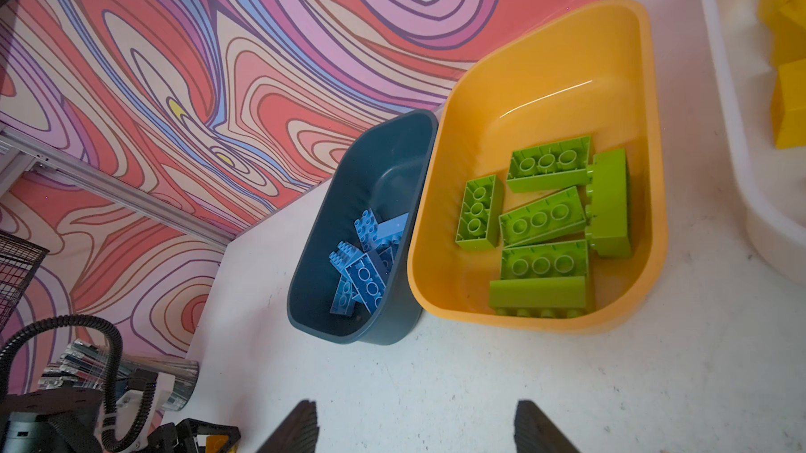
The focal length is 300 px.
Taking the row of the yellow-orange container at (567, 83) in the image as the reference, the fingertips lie below it.
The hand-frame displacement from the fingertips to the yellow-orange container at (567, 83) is 15.3cm to the right, 8.8cm up and 25.7cm forward.
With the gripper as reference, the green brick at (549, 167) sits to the right.
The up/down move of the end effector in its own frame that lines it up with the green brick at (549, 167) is 3.0cm up.
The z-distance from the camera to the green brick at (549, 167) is 24.8cm.
